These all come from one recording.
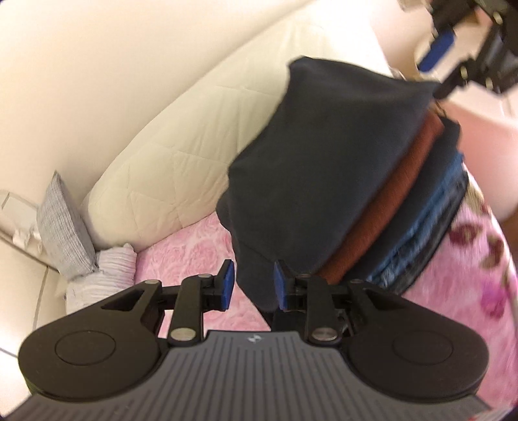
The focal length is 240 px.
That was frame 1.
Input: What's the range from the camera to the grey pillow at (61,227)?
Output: 58.8 centimeters.
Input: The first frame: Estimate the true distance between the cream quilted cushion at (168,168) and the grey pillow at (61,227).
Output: 46.2 centimeters.
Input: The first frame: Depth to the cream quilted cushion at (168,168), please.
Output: 51.1 centimeters.
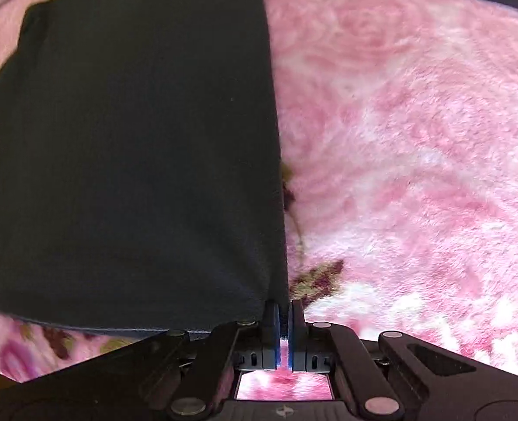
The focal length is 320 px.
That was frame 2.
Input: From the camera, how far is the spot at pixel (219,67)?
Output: 20.1 centimeters.
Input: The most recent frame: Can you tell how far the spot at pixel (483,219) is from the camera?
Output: 17.0 centimeters.
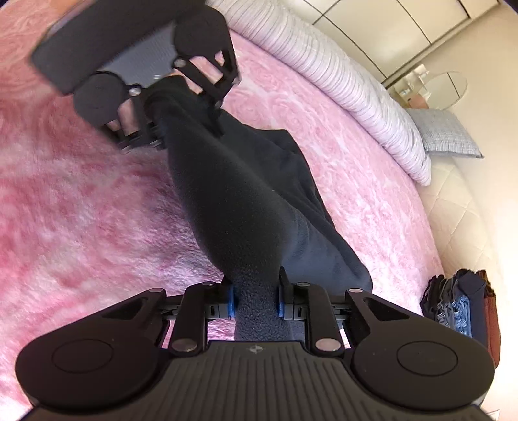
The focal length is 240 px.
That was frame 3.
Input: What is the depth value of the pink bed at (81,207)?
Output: 15.6 centimeters.
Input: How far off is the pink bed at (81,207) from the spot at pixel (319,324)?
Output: 18.9 centimeters.
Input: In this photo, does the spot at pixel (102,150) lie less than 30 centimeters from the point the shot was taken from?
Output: Yes.
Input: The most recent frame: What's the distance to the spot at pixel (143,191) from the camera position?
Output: 19.9 centimeters.
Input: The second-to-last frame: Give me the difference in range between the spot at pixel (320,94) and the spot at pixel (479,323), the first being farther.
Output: 6.3 centimeters.
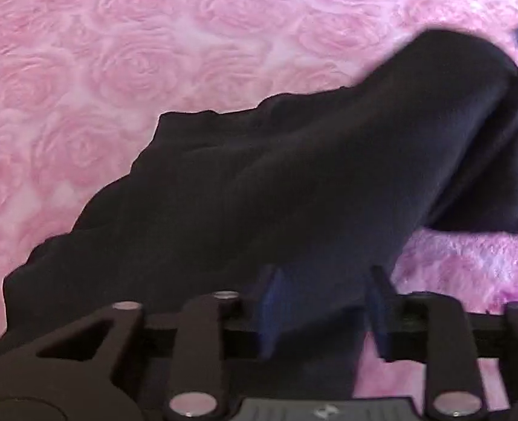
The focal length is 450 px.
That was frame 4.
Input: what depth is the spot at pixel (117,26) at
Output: 46.5 centimeters.
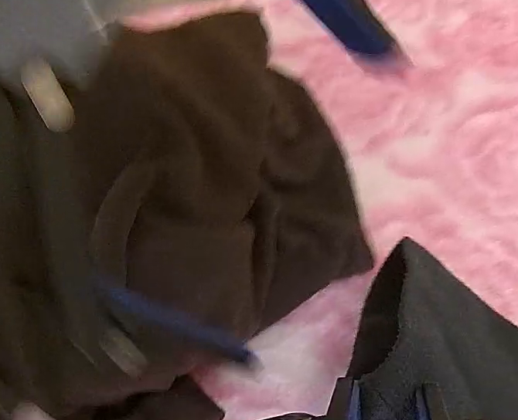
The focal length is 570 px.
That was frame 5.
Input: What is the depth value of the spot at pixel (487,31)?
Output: 40.2 centimeters.
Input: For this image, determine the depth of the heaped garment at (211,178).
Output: 21.5 centimeters.
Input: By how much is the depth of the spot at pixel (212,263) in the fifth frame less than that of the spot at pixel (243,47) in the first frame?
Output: 24.6 centimeters.
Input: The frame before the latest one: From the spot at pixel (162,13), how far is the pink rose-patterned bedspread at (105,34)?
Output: 6.9 centimeters.
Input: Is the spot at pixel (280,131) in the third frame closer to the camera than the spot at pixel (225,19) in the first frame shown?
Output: Yes.
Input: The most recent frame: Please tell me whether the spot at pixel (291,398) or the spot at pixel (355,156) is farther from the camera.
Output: The spot at pixel (355,156).
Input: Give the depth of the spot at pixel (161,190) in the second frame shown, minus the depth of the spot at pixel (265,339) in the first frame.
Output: 13.4 centimeters.
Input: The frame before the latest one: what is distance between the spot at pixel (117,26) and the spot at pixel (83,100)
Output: 11.5 centimeters.
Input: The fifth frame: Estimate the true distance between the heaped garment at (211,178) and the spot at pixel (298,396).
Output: 9.0 centimeters.
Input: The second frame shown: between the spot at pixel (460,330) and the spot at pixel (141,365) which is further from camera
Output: The spot at pixel (460,330).
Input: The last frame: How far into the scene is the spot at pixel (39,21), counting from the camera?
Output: 8.3 centimeters.
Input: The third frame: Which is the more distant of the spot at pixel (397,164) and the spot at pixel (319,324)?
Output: The spot at pixel (397,164).
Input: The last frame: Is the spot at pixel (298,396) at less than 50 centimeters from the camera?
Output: Yes.
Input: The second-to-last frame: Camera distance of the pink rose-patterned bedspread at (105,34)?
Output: 45.9 centimeters.
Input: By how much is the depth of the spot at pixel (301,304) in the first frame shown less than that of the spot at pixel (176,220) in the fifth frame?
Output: 9.7 centimeters.
